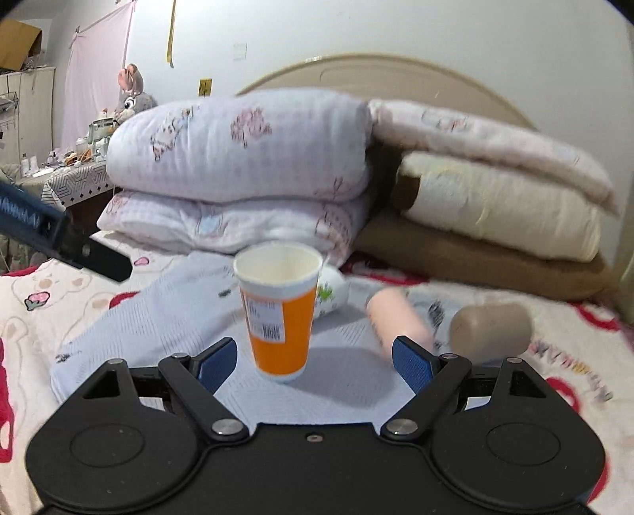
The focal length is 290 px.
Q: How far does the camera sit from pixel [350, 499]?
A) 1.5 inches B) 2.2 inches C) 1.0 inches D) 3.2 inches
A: A) 1.5 inches
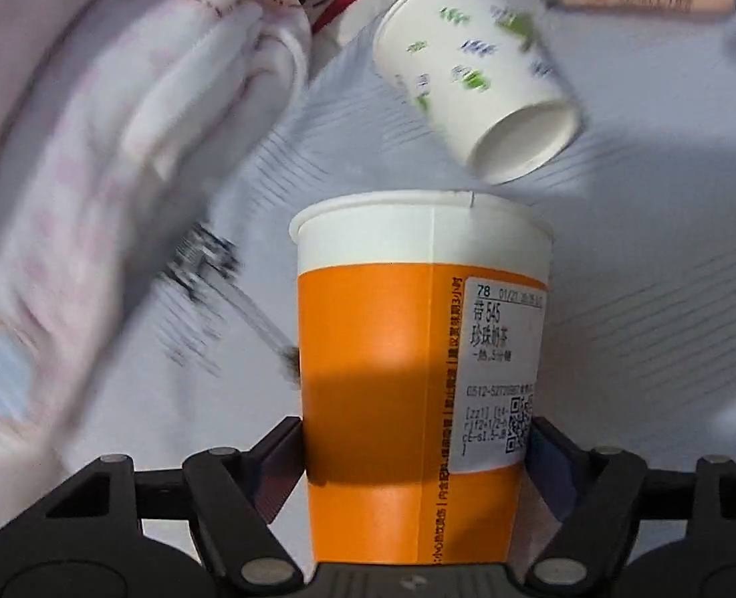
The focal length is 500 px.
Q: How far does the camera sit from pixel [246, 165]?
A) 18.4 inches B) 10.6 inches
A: B) 10.6 inches
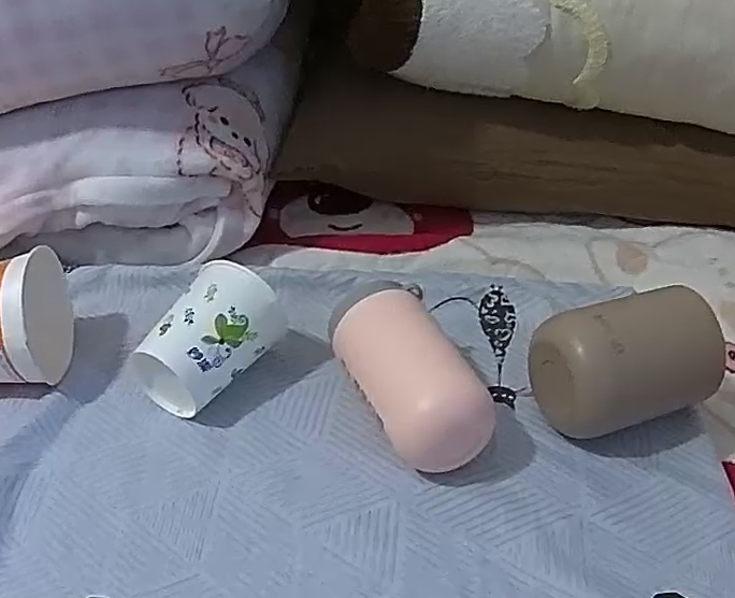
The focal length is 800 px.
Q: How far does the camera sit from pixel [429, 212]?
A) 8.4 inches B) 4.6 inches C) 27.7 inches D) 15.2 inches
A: C) 27.7 inches
